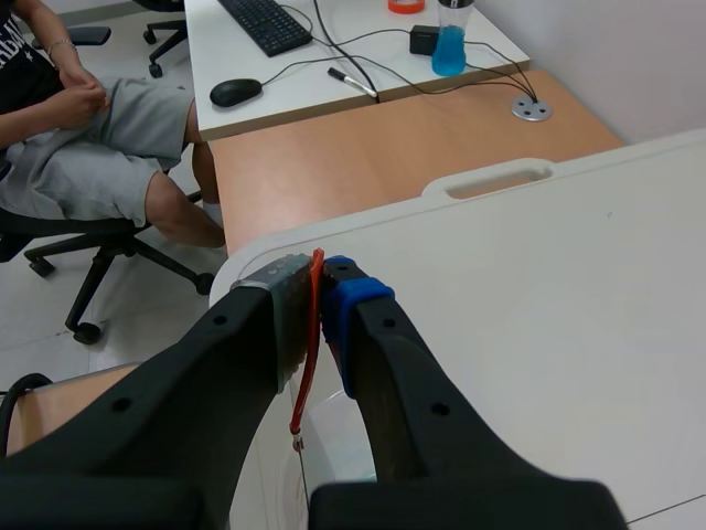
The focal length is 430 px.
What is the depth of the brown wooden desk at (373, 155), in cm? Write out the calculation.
Actual span ≈ 68.2 cm
Edge pixels: (221, 197), (577, 100)
Span in the image = √((577 − 221)² + (197 − 100)²) = 369 px
Depth = focal length × actual span ÷ span in the image = 430 × 68.2 ÷ 369 = 79.5 cm
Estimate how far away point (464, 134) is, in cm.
77.4
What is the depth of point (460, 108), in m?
0.820
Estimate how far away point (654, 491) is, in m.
0.253
